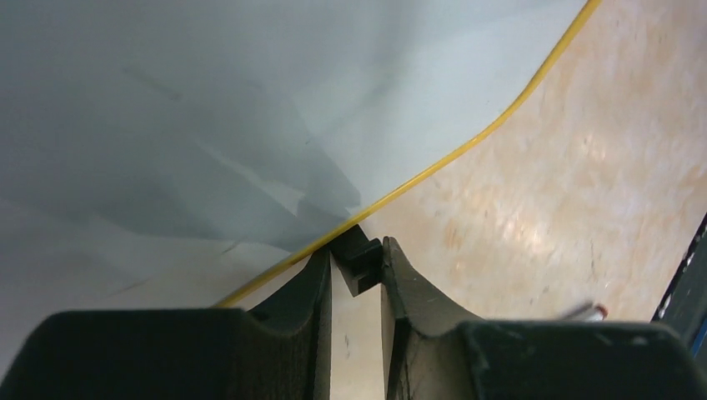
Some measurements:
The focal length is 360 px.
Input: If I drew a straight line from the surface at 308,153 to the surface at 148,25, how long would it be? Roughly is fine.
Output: 3 inches
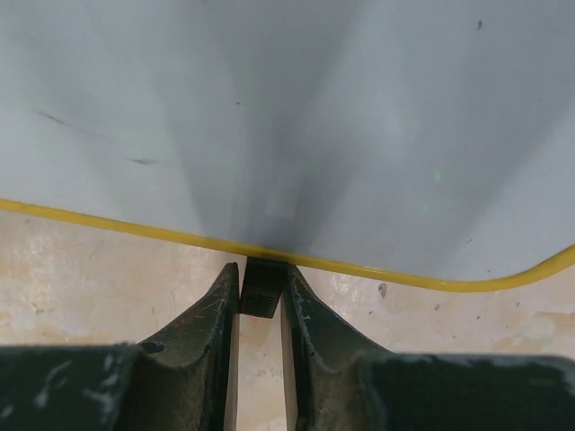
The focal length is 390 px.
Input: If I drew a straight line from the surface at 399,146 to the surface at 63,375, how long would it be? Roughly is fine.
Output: 4 inches
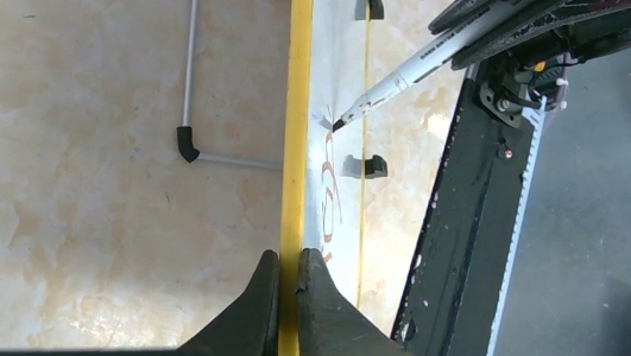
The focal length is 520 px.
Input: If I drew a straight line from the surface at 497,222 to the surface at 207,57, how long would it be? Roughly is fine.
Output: 14 inches
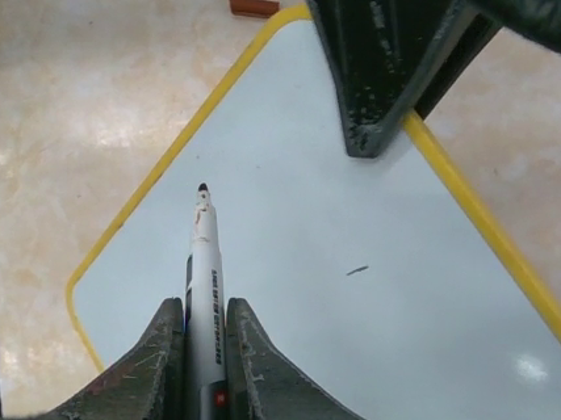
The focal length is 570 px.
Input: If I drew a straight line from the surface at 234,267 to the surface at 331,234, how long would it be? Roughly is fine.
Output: 2 inches
